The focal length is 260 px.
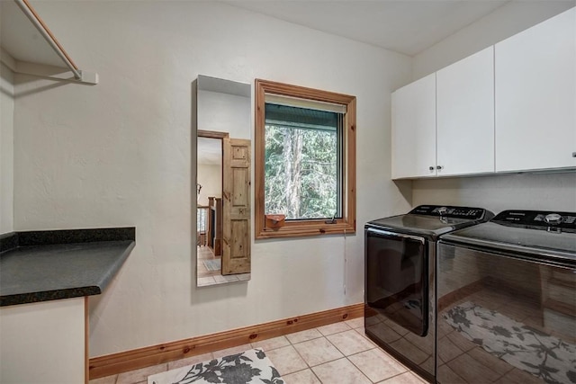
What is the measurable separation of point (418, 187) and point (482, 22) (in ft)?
4.89

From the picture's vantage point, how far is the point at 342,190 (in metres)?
2.47

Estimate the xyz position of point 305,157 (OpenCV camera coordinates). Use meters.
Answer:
(0.17, -0.33, 2.44)

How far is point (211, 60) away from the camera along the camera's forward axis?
6.31 ft

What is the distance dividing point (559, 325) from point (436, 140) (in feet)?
4.69

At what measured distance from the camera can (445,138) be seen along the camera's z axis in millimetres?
2043

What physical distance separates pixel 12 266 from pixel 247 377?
1.36m

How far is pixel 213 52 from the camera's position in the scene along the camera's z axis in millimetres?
1928

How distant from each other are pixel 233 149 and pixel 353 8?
1.46m

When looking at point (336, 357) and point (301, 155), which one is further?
point (301, 155)

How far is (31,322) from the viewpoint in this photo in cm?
82

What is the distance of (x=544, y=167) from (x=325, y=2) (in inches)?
72.5

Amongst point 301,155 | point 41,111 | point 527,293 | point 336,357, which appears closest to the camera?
point 527,293

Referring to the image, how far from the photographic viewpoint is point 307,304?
2262 millimetres

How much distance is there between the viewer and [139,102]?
1.74 meters

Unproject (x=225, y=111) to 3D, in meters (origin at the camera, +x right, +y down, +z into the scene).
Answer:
(-0.48, -0.62, 1.95)

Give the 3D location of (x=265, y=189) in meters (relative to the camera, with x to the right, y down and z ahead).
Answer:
(-0.19, -0.02, 2.17)

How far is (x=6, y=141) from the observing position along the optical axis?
1.42 metres

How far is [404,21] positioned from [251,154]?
67.7 inches

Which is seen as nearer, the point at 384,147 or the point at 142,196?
the point at 142,196

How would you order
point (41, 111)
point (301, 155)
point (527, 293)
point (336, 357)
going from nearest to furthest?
point (527, 293), point (41, 111), point (336, 357), point (301, 155)

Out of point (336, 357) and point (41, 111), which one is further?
point (336, 357)

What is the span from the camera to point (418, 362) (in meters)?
1.70
